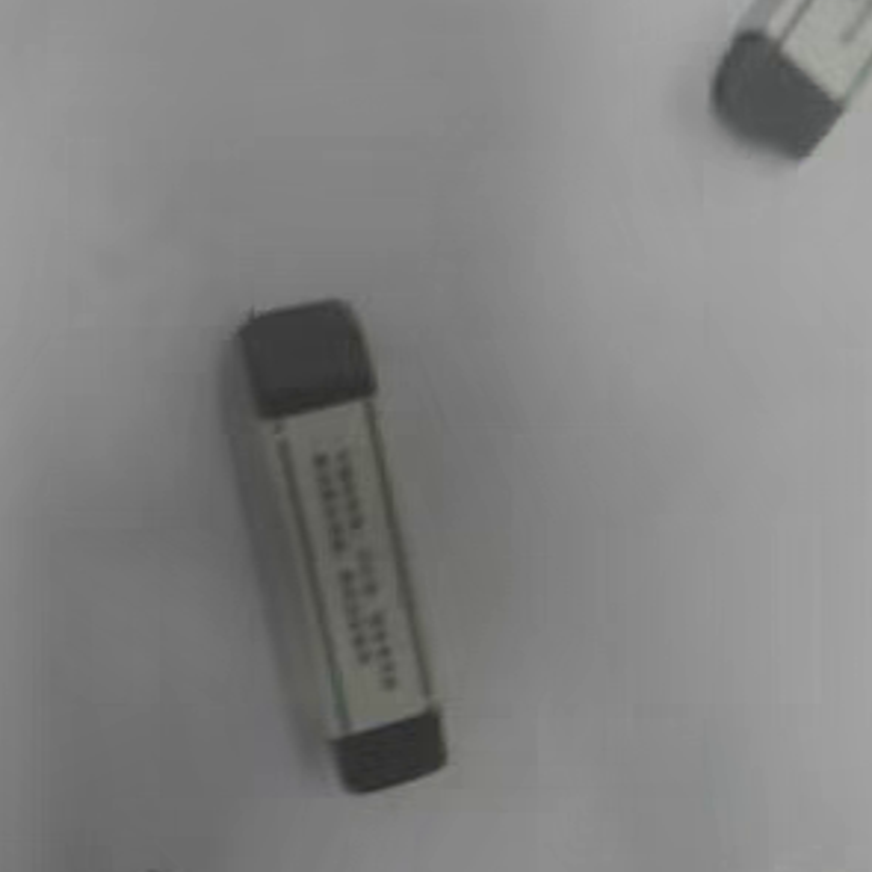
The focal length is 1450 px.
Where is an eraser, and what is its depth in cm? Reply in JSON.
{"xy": [329, 524], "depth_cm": 18.9}
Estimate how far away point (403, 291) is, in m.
0.19
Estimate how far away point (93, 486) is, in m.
0.19
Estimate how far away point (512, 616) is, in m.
0.21
